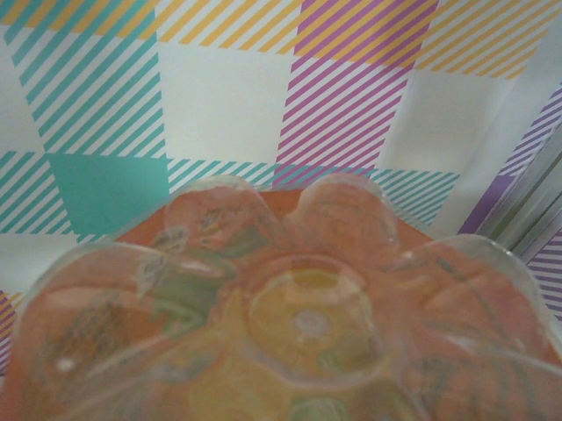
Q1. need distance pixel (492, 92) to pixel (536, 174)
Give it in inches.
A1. 4 in.

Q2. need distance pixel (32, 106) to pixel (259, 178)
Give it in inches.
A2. 7 in.

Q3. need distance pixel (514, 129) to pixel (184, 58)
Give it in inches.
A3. 11 in.

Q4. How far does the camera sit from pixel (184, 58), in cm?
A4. 22 cm.

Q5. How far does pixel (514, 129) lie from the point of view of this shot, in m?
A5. 0.29 m.

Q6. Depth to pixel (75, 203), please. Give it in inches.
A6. 11 in.

